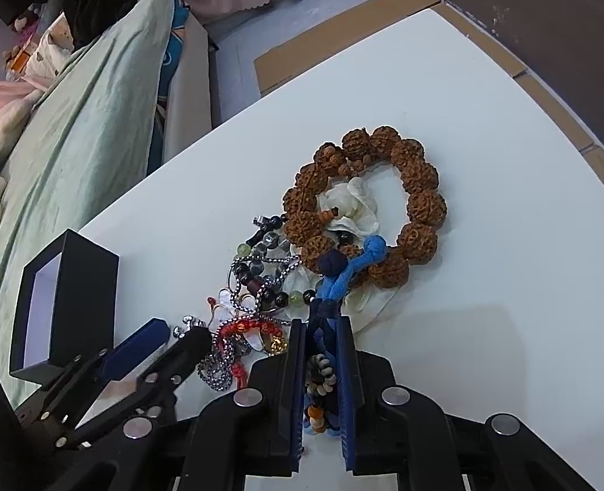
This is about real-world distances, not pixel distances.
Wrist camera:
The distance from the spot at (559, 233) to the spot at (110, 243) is 14.3 inches.
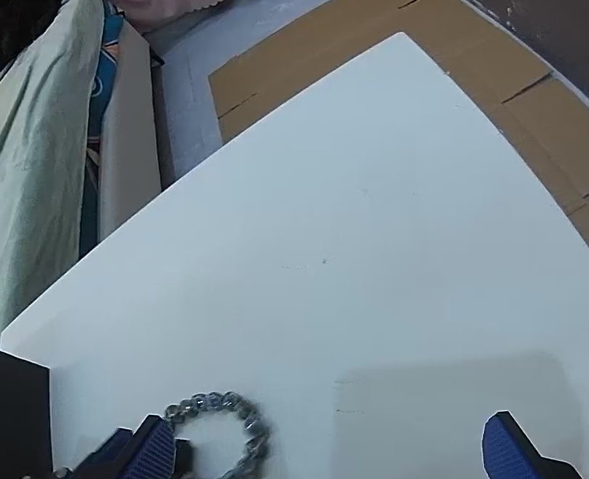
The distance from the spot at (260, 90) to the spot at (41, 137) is 24.4 inches.
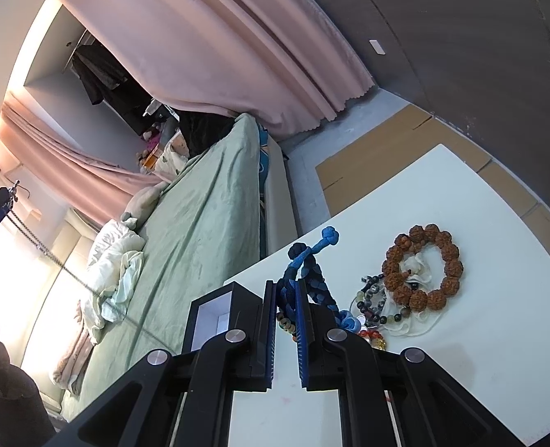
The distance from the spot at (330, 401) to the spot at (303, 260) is 7.0 inches.
